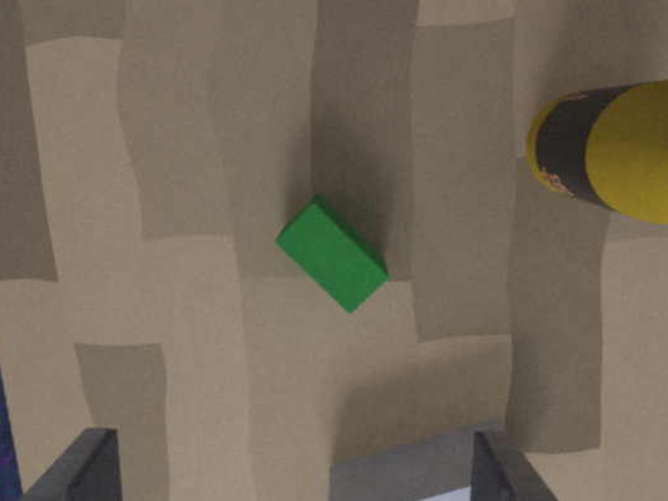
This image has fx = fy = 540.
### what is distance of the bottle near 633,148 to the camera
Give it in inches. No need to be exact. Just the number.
8

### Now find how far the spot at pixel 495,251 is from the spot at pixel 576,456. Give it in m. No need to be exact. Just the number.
0.14

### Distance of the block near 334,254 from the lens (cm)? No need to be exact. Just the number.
27

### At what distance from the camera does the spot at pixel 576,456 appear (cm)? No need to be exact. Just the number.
34

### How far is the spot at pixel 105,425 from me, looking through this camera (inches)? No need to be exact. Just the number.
14

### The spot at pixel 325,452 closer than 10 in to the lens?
no

